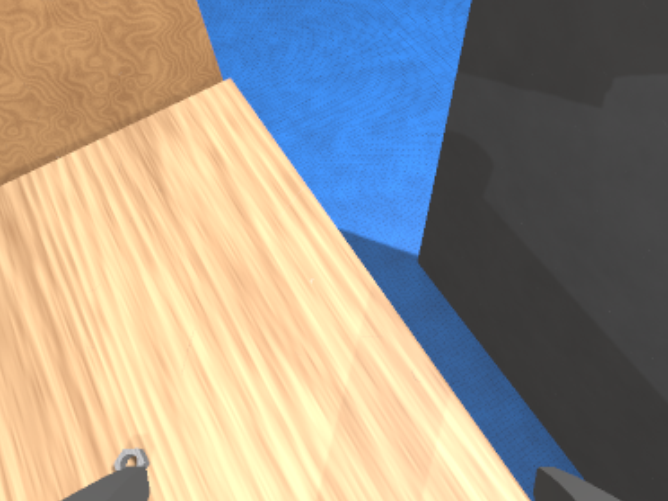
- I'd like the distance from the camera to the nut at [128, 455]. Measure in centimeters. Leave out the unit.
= 29.0
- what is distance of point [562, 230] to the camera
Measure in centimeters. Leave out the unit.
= 59.5
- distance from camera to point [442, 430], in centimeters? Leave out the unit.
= 29.3
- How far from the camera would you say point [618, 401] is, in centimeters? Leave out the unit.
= 66.2
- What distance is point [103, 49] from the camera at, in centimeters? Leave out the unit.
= 44.5
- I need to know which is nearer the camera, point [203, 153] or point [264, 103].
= point [203, 153]
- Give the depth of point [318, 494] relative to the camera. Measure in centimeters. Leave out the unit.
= 28.0
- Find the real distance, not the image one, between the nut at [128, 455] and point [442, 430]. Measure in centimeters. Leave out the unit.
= 18.7
